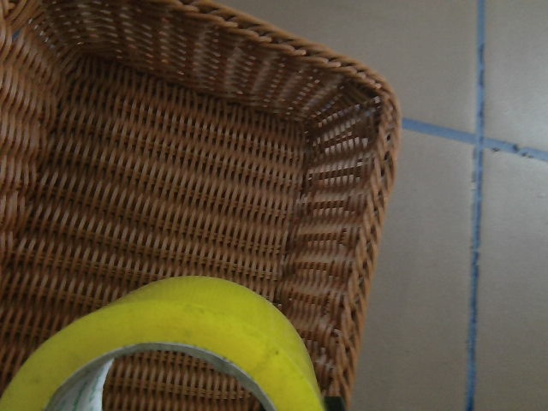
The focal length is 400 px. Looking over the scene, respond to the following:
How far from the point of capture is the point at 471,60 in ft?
1.123

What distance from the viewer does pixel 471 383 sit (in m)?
0.314

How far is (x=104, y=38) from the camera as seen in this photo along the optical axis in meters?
0.252

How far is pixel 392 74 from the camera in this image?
0.324 meters

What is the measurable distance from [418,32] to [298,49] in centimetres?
14.6

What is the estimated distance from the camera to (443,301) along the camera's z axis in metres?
0.316

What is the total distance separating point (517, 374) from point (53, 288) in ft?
1.160

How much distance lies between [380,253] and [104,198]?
20.3 cm

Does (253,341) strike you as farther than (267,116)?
No

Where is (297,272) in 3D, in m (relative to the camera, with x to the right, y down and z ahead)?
(0.016, 0.045, 0.273)

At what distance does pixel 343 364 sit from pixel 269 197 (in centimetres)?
12.0

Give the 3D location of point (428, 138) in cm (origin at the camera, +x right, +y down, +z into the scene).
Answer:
(12.6, -5.7, 32.6)

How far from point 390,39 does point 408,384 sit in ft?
0.897

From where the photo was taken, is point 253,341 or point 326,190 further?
point 326,190

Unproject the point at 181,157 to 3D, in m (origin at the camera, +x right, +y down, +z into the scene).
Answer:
(-0.064, -0.035, 0.273)

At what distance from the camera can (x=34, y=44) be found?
0.735 ft

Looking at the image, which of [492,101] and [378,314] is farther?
[492,101]

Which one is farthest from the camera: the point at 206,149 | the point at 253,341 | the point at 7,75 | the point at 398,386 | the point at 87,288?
the point at 398,386

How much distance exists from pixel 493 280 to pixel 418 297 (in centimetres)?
7.0

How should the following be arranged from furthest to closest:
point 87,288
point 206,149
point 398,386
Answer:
point 398,386 → point 206,149 → point 87,288

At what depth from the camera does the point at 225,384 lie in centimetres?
26.7

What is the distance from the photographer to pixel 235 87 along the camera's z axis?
0.913 feet

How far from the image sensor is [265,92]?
281 millimetres
